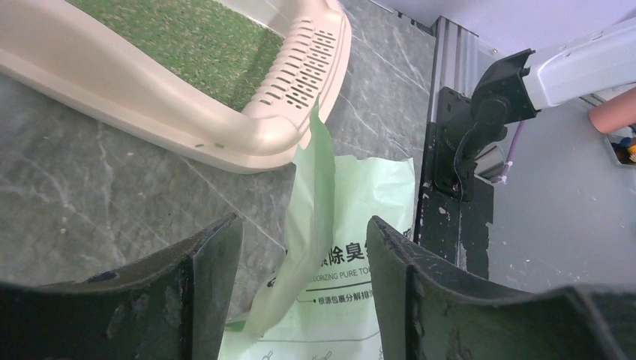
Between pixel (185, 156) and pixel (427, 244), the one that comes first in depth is pixel (185, 156).
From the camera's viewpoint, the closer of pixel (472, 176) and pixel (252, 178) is pixel (252, 178).
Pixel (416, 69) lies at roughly fifty-five centimetres from the camera.
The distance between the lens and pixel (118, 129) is thirty-three centimetres.
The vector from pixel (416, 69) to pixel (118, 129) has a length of forty-six centimetres.
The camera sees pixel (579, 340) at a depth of three centimetres.
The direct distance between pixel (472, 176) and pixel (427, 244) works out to fourteen centimetres.
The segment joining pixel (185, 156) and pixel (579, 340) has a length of thirty-four centimetres.
